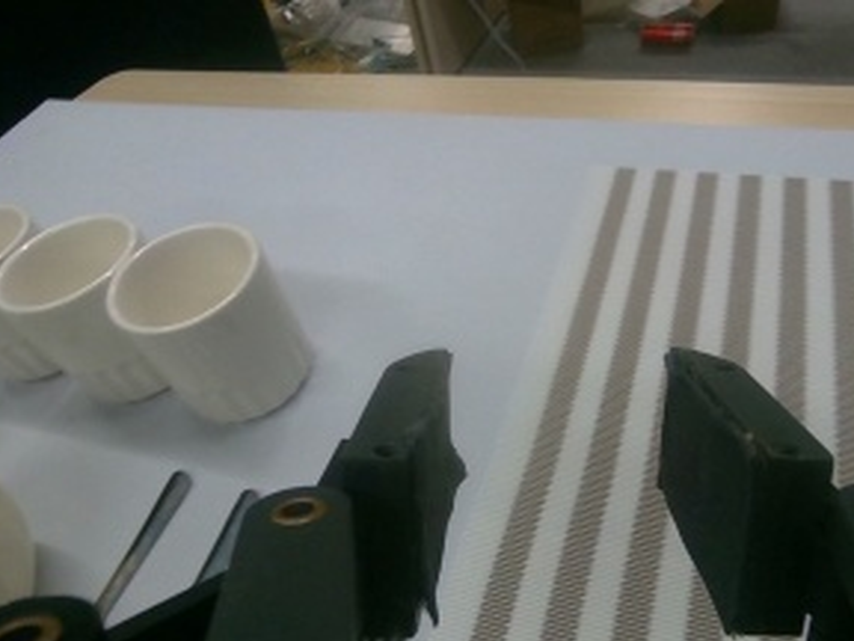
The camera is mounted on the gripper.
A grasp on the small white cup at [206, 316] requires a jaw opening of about 58 mm.
